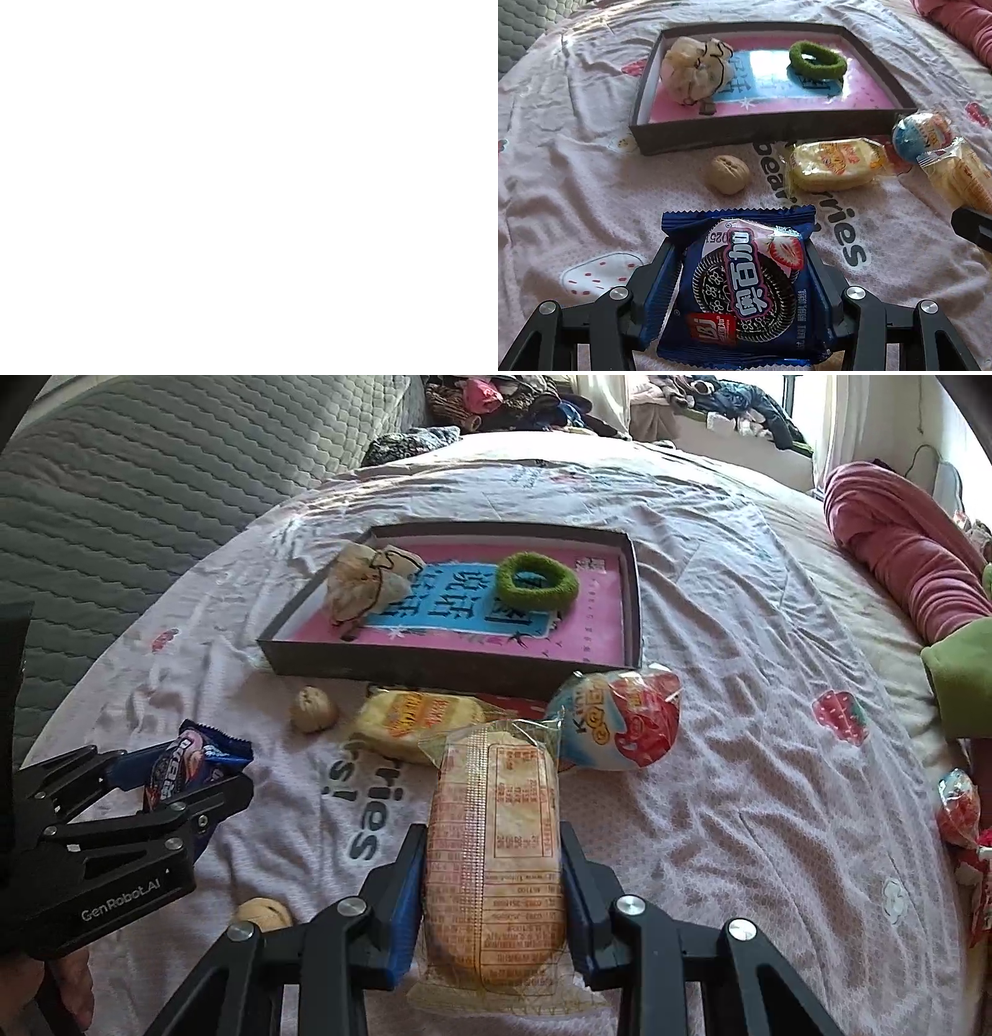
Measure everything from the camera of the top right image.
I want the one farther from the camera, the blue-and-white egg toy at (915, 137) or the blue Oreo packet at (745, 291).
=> The blue-and-white egg toy.
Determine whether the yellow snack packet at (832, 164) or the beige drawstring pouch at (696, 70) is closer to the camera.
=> The yellow snack packet.
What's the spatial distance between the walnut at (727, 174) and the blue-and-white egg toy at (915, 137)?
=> 17.6 cm.
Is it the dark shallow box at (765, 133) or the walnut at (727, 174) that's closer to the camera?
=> The walnut.
